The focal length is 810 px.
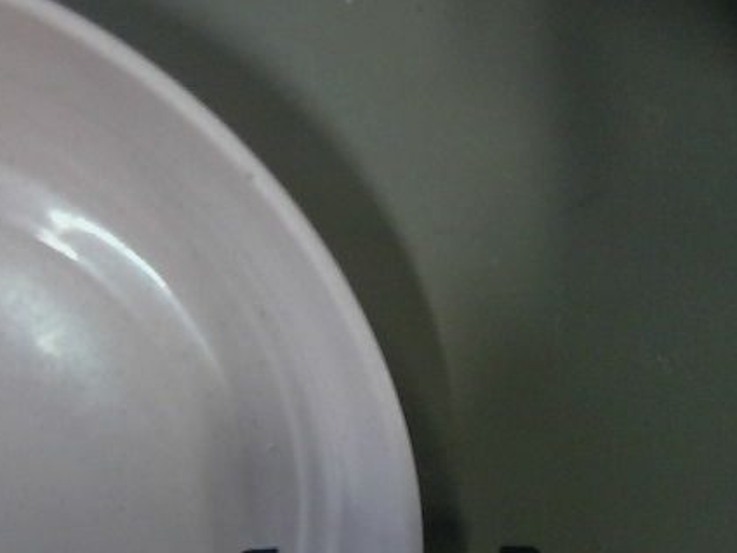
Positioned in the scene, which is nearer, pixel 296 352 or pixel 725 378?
pixel 296 352

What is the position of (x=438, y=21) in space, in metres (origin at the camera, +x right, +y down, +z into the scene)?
(0.012, -0.045, 0.147)

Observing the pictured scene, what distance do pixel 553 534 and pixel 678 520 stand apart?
2.5cm

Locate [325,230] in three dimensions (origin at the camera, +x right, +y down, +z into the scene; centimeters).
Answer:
(-0.8, -0.9, 15.3)

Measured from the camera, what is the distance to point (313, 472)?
0.139 metres

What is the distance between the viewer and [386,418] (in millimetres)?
131

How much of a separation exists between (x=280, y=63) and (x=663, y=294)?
8.4 centimetres

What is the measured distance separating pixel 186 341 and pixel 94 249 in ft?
0.074

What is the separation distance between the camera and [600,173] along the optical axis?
0.153 meters

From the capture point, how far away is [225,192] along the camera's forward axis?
127 mm

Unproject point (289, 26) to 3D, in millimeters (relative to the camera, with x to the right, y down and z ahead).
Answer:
(-14, -45, 146)

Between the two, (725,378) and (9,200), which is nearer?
(9,200)

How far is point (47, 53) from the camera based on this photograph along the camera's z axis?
0.400 ft

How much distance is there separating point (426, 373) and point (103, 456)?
6.3 cm

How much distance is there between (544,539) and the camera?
0.546 ft

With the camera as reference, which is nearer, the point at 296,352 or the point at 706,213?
the point at 296,352

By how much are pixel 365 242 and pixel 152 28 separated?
0.181 feet

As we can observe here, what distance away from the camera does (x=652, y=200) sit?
0.154 meters

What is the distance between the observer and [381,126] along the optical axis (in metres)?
0.150

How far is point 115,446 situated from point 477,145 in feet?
0.283

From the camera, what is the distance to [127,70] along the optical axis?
121mm
